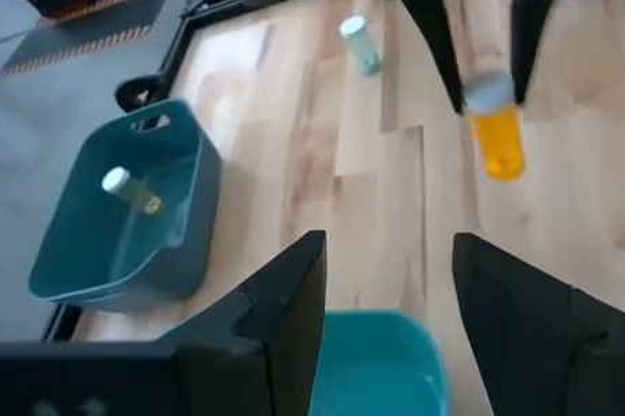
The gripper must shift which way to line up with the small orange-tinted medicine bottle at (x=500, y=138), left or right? Right.
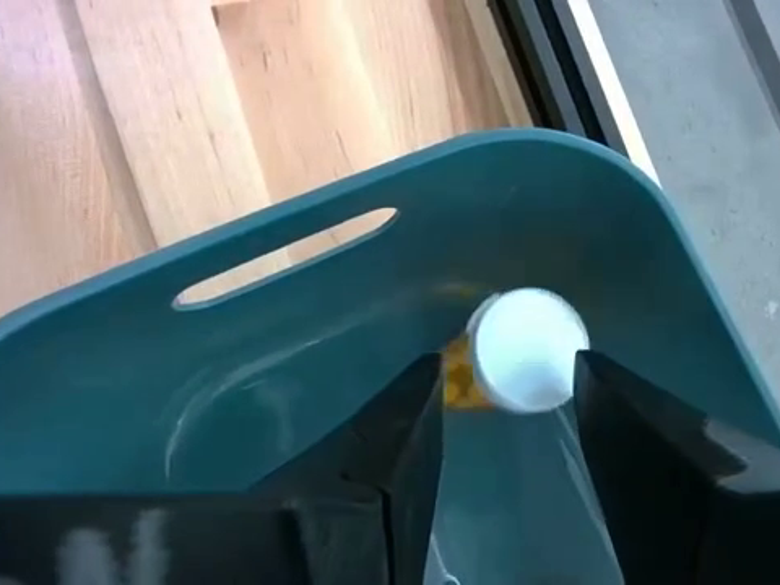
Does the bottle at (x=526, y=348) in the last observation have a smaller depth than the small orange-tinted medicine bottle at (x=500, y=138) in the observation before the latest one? Yes.
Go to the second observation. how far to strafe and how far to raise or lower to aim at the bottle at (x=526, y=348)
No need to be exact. 1 mm right and 5 mm up.
